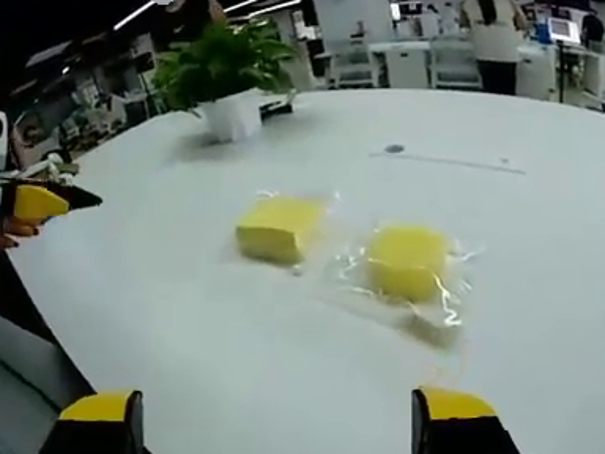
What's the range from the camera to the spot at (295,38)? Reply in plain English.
Relative to the camera, the spot at (295,38) sits at a depth of 508.5 centimetres.

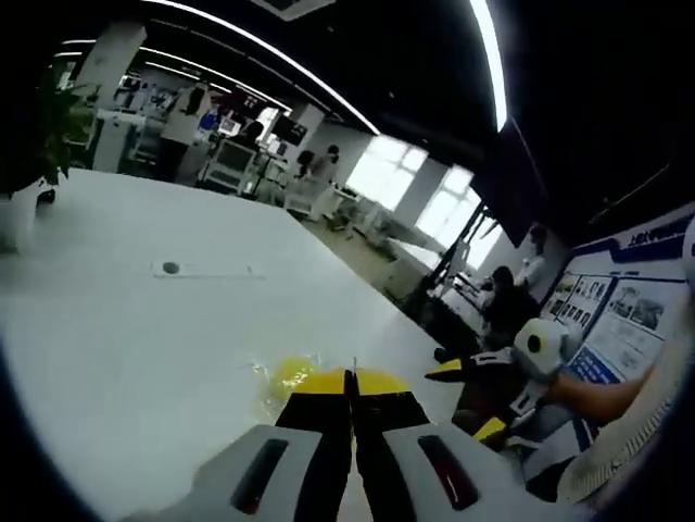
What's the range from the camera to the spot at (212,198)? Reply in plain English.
Relative to the camera, the spot at (212,198) sits at a depth of 82.8 centimetres.

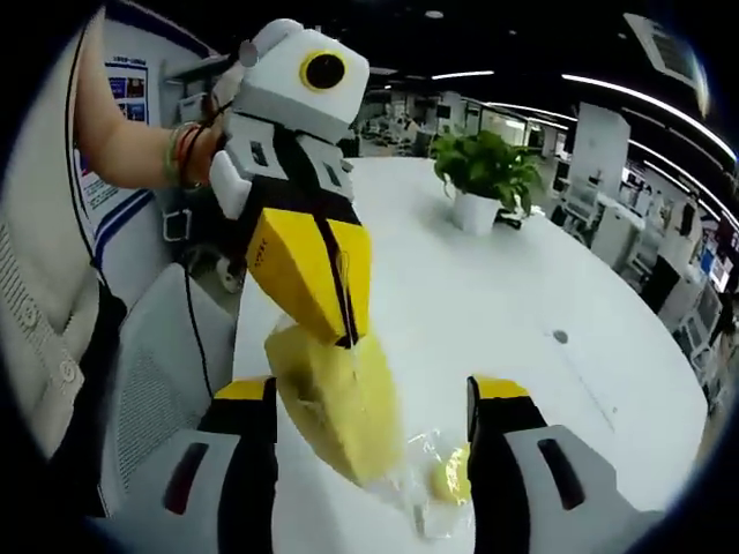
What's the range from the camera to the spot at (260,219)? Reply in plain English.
Relative to the camera, the spot at (260,219) sits at a depth of 7.6 centimetres.

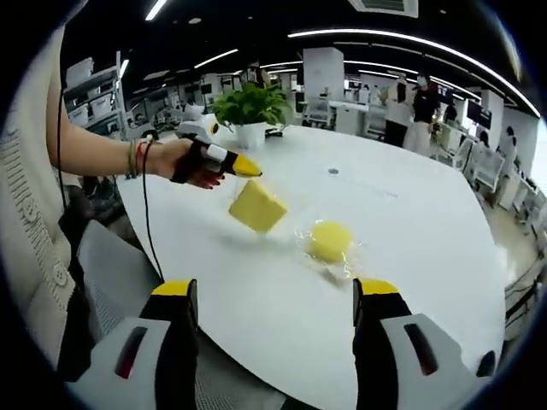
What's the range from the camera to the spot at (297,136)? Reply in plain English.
Relative to the camera, the spot at (297,136) sits at a depth of 103.3 centimetres.

